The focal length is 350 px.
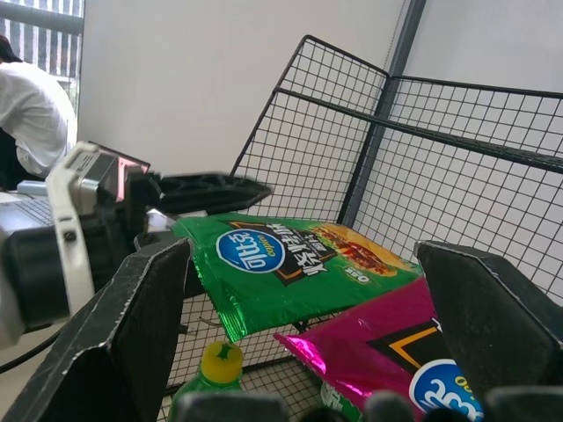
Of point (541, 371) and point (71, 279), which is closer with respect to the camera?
point (541, 371)

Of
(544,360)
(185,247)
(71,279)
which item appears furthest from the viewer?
(71,279)

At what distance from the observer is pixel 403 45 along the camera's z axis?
0.772 metres

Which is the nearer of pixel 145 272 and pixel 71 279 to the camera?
pixel 145 272

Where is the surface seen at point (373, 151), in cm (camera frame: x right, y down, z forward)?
(22.3, -13.7, 79.8)

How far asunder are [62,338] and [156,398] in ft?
0.077

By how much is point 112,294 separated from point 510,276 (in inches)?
3.14

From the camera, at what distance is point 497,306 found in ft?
0.226

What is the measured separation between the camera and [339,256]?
198 millimetres

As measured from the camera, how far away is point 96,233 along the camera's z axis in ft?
0.541

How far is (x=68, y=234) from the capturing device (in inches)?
6.16

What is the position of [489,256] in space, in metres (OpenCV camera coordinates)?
(0.048, 0.010, 0.077)

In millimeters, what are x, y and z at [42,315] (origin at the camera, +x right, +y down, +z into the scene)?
(-108, 48, 161)

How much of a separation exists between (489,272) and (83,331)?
0.080 metres

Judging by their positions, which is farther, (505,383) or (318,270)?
(318,270)

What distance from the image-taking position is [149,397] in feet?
0.225

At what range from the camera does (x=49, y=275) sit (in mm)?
156

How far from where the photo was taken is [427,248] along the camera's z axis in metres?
0.097

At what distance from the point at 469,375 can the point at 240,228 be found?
5.17 inches

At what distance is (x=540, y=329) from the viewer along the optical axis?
0.060 m

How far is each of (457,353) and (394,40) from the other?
831 millimetres

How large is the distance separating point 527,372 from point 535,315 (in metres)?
0.010

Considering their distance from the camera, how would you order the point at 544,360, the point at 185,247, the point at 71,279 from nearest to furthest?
the point at 544,360, the point at 185,247, the point at 71,279
